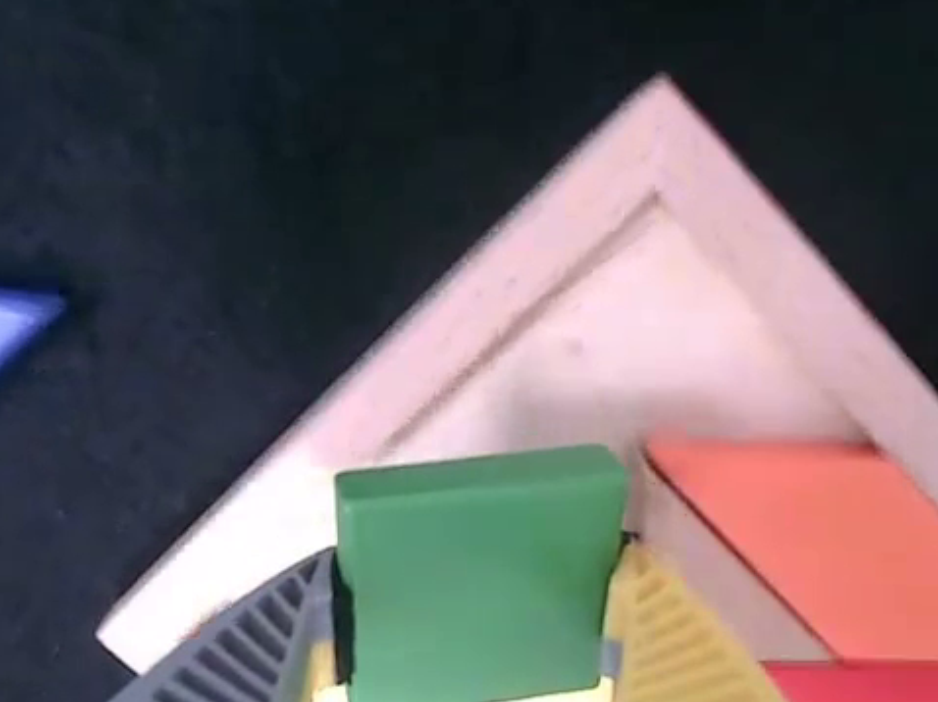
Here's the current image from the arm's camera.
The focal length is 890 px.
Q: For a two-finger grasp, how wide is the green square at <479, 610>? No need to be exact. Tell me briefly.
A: About 0.04 m, judging by the image.
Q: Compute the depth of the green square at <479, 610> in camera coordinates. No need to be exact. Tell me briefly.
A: 0.12 m, roughly.
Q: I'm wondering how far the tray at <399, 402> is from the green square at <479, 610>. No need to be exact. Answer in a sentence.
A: It's about 0.03 m.
